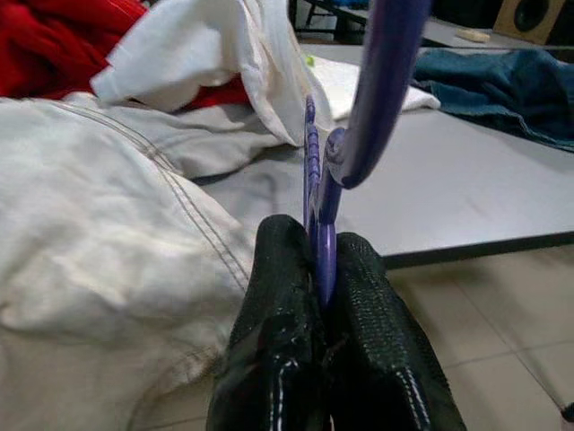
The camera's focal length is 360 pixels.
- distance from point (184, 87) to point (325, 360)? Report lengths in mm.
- The straight-line distance between point (184, 87) and point (325, 360) is 269 mm.
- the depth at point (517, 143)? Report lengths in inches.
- Point (517, 143) appears at a camera distance of 17.1 in.
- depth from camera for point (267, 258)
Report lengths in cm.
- Point (267, 258) has a depth from the camera of 7.3 cm.
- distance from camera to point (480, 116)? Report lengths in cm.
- Point (480, 116) sits 47.5 cm from the camera.
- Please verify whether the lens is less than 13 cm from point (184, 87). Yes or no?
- no
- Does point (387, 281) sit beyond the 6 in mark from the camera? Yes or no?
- no
